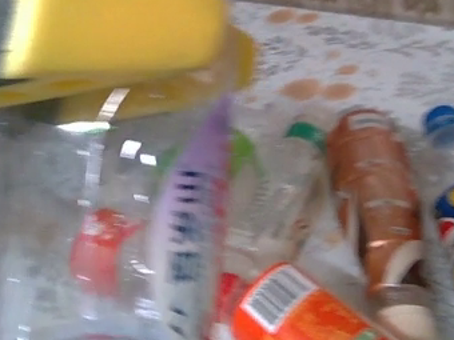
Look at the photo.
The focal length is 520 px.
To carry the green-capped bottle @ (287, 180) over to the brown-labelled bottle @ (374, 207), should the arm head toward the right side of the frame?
Yes.
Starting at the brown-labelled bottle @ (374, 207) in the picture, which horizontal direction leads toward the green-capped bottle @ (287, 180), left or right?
Left.
